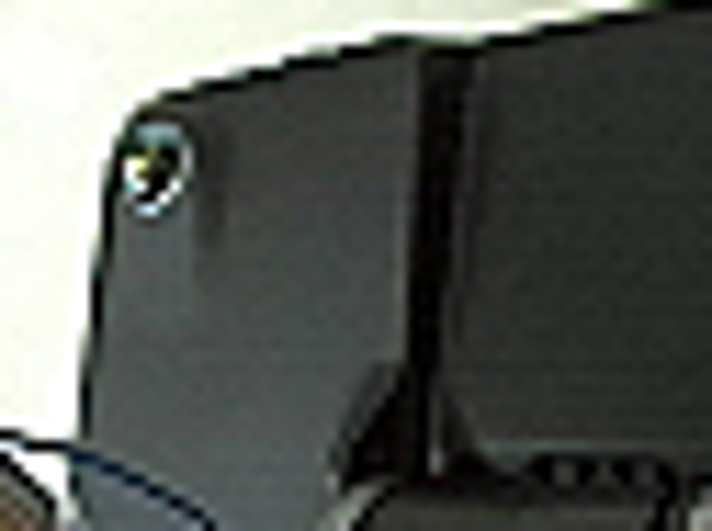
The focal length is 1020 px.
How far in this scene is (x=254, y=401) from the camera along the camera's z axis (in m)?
0.555

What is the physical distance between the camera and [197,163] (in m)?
0.610

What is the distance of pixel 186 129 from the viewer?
0.613 m

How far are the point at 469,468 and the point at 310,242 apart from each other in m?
0.148

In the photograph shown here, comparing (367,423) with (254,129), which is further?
(254,129)

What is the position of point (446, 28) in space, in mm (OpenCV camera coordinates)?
(77, -197, 860)

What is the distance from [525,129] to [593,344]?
129mm

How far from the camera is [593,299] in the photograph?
0.488 metres

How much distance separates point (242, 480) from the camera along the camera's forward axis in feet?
1.794

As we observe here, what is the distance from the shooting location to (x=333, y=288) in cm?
54.0

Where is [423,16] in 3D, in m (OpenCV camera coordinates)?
(0.059, -0.209, 0.874)

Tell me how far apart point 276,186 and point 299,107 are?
46mm

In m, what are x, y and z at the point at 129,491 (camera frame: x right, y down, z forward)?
(-0.123, 0.126, 0.589)

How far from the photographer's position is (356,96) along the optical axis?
56.2 cm

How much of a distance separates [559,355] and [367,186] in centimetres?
13.6

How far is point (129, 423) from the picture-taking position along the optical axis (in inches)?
23.85

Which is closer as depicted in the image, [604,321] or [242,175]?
[604,321]

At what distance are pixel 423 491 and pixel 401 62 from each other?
0.245 metres

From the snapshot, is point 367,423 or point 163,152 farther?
point 163,152

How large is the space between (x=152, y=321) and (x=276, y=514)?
0.147 metres

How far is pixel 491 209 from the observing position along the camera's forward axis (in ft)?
1.770
